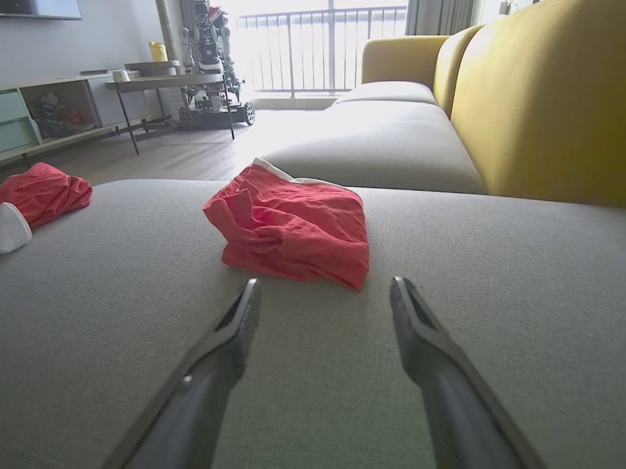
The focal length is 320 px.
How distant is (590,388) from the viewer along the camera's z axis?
0.649 feet

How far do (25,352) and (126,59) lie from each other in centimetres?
366.2

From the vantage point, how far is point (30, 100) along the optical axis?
2.221m

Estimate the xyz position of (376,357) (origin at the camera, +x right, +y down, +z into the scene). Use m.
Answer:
(0.047, 0.091, 0.230)

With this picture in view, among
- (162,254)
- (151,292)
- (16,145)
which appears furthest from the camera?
(16,145)

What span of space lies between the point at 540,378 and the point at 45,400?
1.180 ft

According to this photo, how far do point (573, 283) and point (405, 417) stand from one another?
21.3cm

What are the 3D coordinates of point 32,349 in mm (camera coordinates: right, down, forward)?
(-238, 97, 264)

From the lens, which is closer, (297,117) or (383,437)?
(383,437)

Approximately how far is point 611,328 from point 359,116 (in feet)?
3.576

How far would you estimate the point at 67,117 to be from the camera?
2.399 meters

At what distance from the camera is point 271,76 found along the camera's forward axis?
4142 mm

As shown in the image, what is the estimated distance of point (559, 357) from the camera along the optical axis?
21.8 cm

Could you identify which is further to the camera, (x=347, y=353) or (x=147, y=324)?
(x=147, y=324)

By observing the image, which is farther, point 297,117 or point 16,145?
point 297,117

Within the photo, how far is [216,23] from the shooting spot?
9.783 feet

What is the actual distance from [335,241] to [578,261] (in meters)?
0.251

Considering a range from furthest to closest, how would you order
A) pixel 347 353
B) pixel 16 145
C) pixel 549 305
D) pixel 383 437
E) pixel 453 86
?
pixel 16 145 → pixel 453 86 → pixel 549 305 → pixel 347 353 → pixel 383 437

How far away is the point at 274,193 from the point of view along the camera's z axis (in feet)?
1.215

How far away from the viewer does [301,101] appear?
403.3 centimetres

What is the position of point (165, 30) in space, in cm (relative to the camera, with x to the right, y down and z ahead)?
(-144.0, -198.9, 328.9)

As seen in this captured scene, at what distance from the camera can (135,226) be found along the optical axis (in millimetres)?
426

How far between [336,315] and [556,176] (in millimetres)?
552
